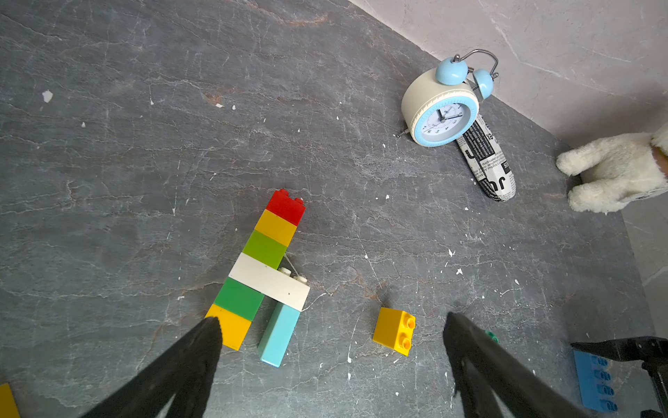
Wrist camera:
Would a small move of the gripper to the camera's left take it farther from the light blue brick at <275, 341>? No.
Sweeping the small yellow two-stud brick at <395, 325> away from the light blue brick at <275, 341> means moving it which way in the image, left or right? Right.
